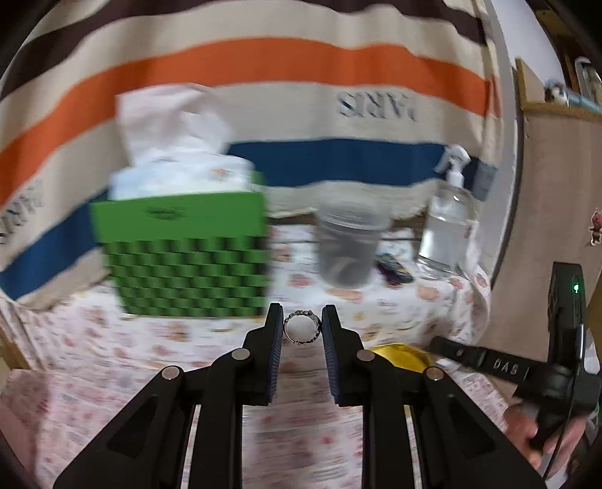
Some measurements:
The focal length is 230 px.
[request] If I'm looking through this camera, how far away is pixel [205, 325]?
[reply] 0.256m
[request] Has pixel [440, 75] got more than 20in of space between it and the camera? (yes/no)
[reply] no
